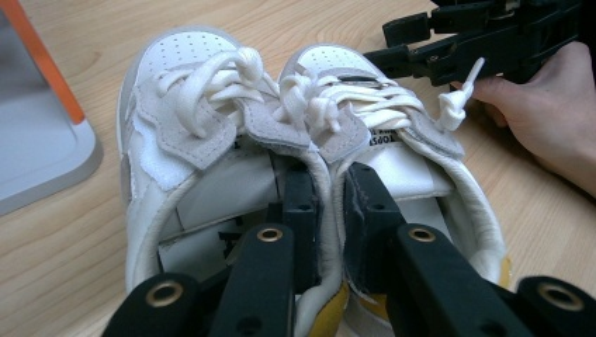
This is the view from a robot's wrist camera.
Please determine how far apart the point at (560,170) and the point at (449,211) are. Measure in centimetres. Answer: 18.8 centimetres
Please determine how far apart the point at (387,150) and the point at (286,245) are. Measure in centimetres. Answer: 6.5 centimetres
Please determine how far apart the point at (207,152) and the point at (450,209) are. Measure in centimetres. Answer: 9.9 centimetres
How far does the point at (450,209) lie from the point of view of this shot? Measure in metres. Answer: 0.126 metres
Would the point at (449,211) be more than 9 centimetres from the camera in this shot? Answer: Yes
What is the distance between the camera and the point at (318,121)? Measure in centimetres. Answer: 9.9 centimetres
